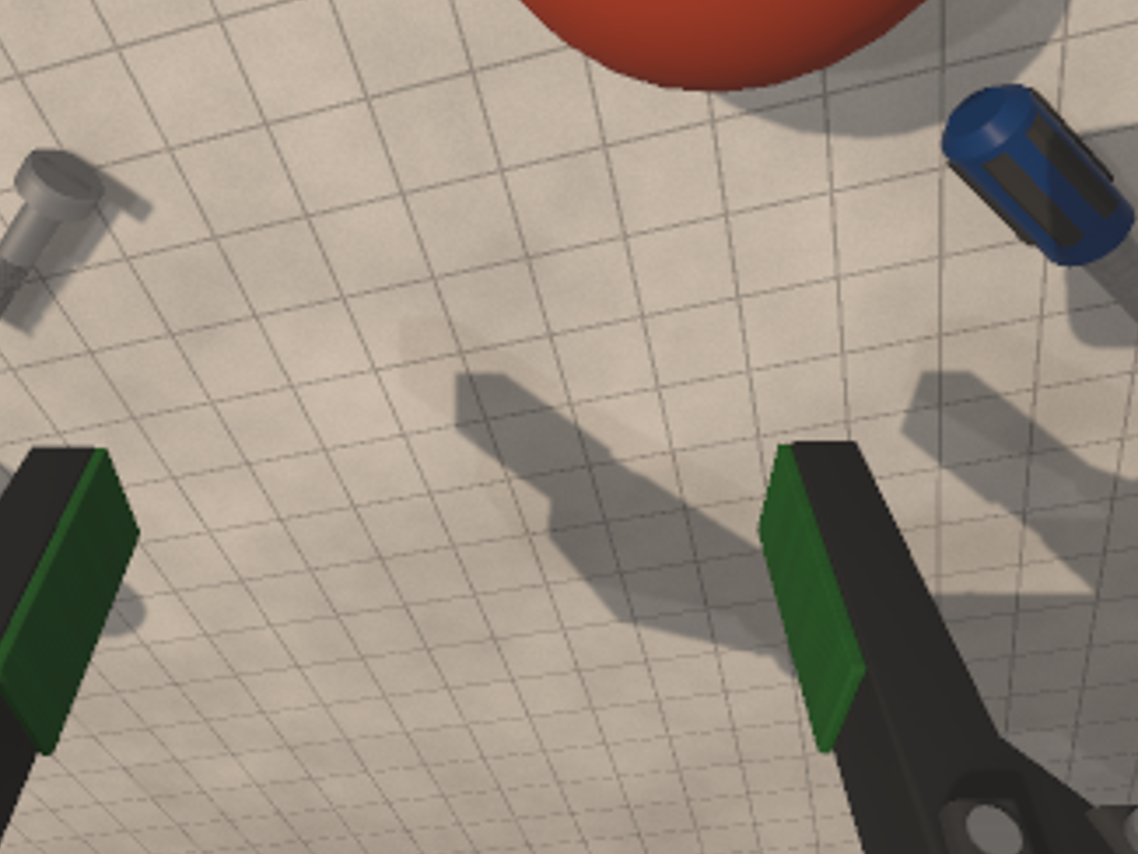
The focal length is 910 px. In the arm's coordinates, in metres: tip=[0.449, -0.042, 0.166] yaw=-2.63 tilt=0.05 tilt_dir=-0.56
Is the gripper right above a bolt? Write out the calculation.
Bolt: at (50, 201)
Going straight down, the gripper lands at: (472, 235)
Offset right in the picture ≈ -0.080 m
Offset up in the picture ≈ 0.015 m
Picture right, in the arm's axes = (cos(yaw), sin(yaw)) = (cos(-2.63), sin(-2.63)) = (-0.872, -0.490)
Picture up, in the arm's axes = (-sin(yaw), cos(yaw)) = (0.490, -0.872)
Move = offset right × picture right + offset up × picture up = -0.080 × (-0.872, -0.490) + 0.015 × (0.490, -0.872) = (0.077, 0.026) m
Goal = tip + move = (0.449, -0.042) + (0.077, 0.026) = (0.526, -0.016) m
Length of the move = √(0.077² + 0.026²) = 0.081 m
Lined up (within 0.02 m)? 0.081 ≥ 0.02, so no
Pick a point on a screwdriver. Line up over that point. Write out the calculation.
Screwdriver: at (1073, 211)
Going straight down, the gripper lands at: (472, 235)
Offset right in the picture ≈ 0.112 m
Offset up in the picture ≈ 0.015 m
Picture right, in the arm's axes = (cos(yaw), sin(yaw)) = (cos(-2.63), sin(-2.63)) = (-0.872, -0.490)
Picture up, in the arm's axes = (-sin(yaw), cos(yaw)) = (0.490, -0.872)
Move = offset right × picture right + offset up × picture up = 0.112 × (-0.872, -0.490) + 0.015 × (0.490, -0.872) = (-0.090, -0.068) m
Goal = tip + move = (0.449, -0.042) + (-0.090, -0.068) = (0.359, -0.110) m
Length of the move = √((-0.090)² + (-0.068)²) = 0.113 m
Lined up before the move (within 0.02 m)? 0.113 ≥ 0.02, so no
